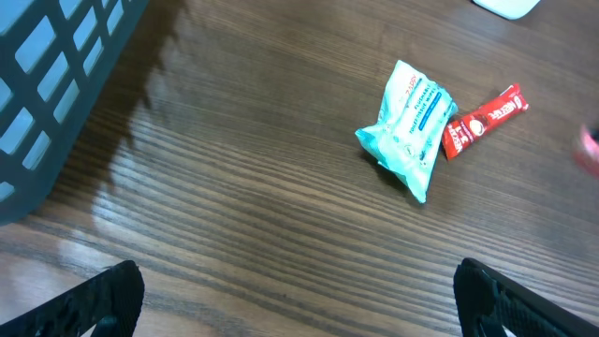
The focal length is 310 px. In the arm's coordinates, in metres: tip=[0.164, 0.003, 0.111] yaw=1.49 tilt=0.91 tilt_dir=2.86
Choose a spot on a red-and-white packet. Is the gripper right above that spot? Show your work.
Red-and-white packet: pixel (466, 129)
Going straight down, the gripper lands at: (250, 291)
Offset right in the picture: about 0.207 m
Offset up in the picture: about 0.157 m
Picture right, in the arm's axes = (cos(yaw), sin(yaw)) = (cos(1.49), sin(1.49)) = (0.081, 0.997)
Picture up, in the arm's axes = (-sin(yaw), cos(yaw)) = (-0.997, 0.081)
Move = offset right * picture right + offset up * picture up = 0.207 * (0.081, 0.997) + 0.157 * (-0.997, 0.081) = (-0.140, 0.219) m
Goal = tip + move = (0.164, 0.003) + (-0.140, 0.219) = (0.024, 0.222) m
Distance to move = sqrt((-0.140)^2 + 0.219^2) = 0.260 m
Lined up (within 0.02 m)? 0.260 >= 0.02, so no
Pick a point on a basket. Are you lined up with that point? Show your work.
Basket: pixel (63, 36)
Going straight down, the gripper lands at: (250, 291)
Offset right in the picture: about -0.113 m
Offset up in the picture: about 0.115 m
Picture right, in the arm's axes = (cos(yaw), sin(yaw)) = (cos(1.49), sin(1.49)) = (0.081, 0.997)
Picture up, in the arm's axes = (-sin(yaw), cos(yaw)) = (-0.997, 0.081)
Move = offset right * picture right + offset up * picture up = -0.113 * (0.081, 0.997) + 0.115 * (-0.997, 0.081) = (-0.124, -0.103) m
Goal = tip + move = (0.164, 0.003) + (-0.124, -0.103) = (0.040, -0.100) m
Distance to move = sqrt((-0.124)^2 + (-0.103)^2) = 0.161 m
Lined up (within 0.02 m)? 0.161 >= 0.02, so no
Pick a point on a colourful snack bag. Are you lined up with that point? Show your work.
Colourful snack bag: pixel (402, 139)
Going straight down, the gripper lands at: (250, 291)
Offset right in the picture: about 0.117 m
Offset up in the picture: about 0.121 m
Picture right, in the arm's axes = (cos(yaw), sin(yaw)) = (cos(1.49), sin(1.49)) = (0.081, 0.997)
Picture up, in the arm's axes = (-sin(yaw), cos(yaw)) = (-0.997, 0.081)
Move = offset right * picture right + offset up * picture up = 0.117 * (0.081, 0.997) + 0.121 * (-0.997, 0.081) = (-0.111, 0.126) m
Goal = tip + move = (0.164, 0.003) + (-0.111, 0.126) = (0.053, 0.129) m
Distance to move = sqrt((-0.111)^2 + 0.126^2) = 0.168 m
Lined up (within 0.02 m)? 0.168 >= 0.02, so no
